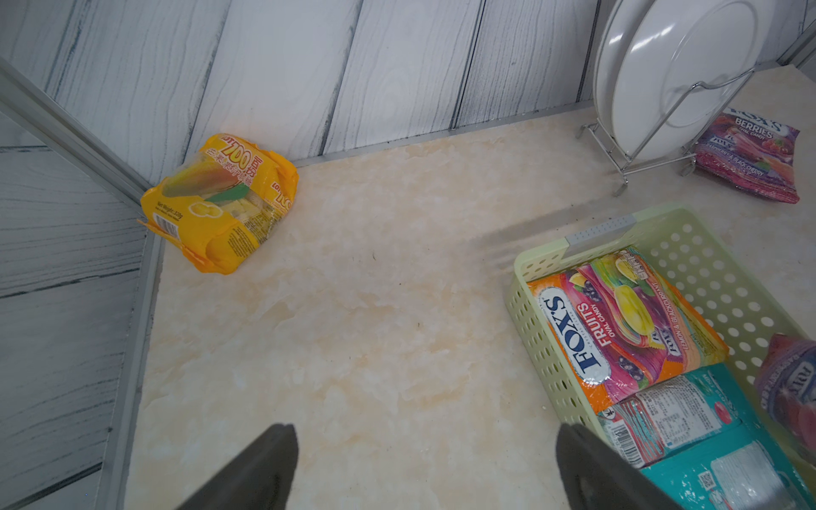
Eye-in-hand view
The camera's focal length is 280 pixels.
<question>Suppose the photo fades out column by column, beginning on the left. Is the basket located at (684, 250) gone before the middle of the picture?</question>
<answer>no</answer>
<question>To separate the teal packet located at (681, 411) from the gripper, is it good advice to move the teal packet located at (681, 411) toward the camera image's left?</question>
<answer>no</answer>
